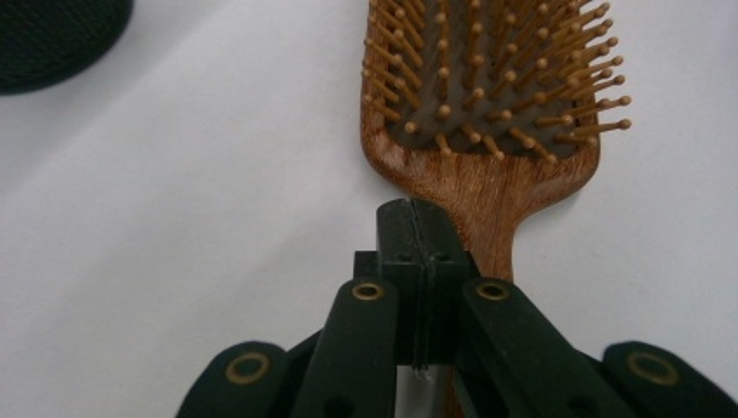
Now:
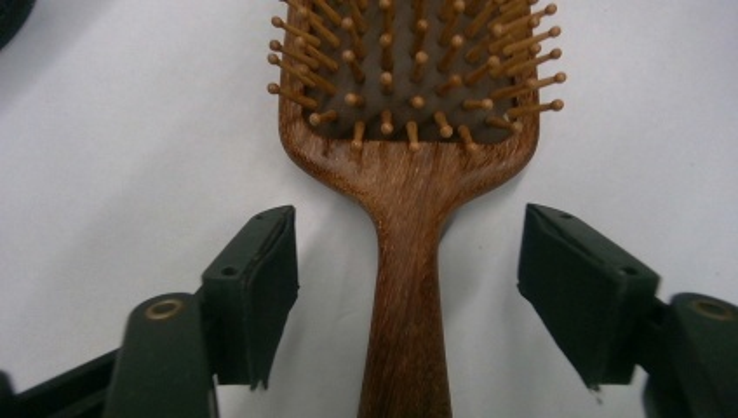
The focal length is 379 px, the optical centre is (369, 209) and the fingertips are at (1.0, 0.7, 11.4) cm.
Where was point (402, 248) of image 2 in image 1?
[481, 250]
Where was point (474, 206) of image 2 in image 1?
[537, 219]
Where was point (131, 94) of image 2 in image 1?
[215, 105]
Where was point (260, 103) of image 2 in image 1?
[335, 117]
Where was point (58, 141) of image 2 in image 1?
[144, 145]
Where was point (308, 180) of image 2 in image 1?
[384, 188]
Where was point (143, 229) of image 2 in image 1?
[225, 229]
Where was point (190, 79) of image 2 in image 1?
[270, 93]
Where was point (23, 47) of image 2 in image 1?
[116, 61]
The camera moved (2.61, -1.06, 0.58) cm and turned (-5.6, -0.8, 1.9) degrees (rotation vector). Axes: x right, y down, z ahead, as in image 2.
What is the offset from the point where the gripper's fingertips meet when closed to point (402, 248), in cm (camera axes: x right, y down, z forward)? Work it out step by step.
Match in image 1: (481, 250)
Lens distortion: small
Corrected for the turn = (481, 250) rotated by (5.6, 0.8, -1.9) degrees = (487, 209)
Disparity in x = 487 - 402 = 85 px
Pixels from centre = 487 - 369 = 118 px
Depth = (focal length × move right - pixels from centre × move ahead) / disparity = (379 × 2.61 - 118 × 0.58) / 85 = (989.19 - 68.44) / 85 = 920.75 / 85 = 10.8 cm
Right of the camera = (x - centre x) × depth / focal length = (402 - 369) × 10.8 / 379 = 0.9 cm
Down from the camera = (y - centre y) × depth / focal length = (248 - 209) × 10.8 / 379 = 1.1 cm
From the fingertips = (right, down, depth) - fingertips = (0.9, 1.1, 10.8) - (1.0, 0.7, 11.4) = (-0.1, 0.4, -0.6) cm
Would closing now pinch that exact spot? yes
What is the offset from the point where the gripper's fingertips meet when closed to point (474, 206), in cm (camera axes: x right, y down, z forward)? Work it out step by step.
Match in image 1: (537, 219)
Lens distortion: small
Corrected for the turn = (537, 219) rotated by (5.6, 0.8, -1.9) degrees = (544, 176)
Disparity in x = 544 - 474 = 70 px
Pixels from centre = 544 - 369 = 175 px
Depth = (focal length × move right - pixels from centre × move ahead) / disparity = (379 × 2.61 - 175 × 0.58) / 70 = (989.19 - 101.5) / 70 = 887.69 / 70 = 12.7 cm
Right of the camera = (x - centre x) × depth / focal length = (474 - 369) × 12.7 / 379 = 3.5 cm
Down from the camera = (y - centre y) × depth / focal length = (206 - 209) × 12.7 / 379 = -0.1 cm
From the fingertips = (right, down, depth) - fingertips = (3.5, -0.1, 12.7) - (1.0, 0.7, 11.4) = (2.5, -0.8, 1.3) cm
Would closing now pinch that exact spot? no
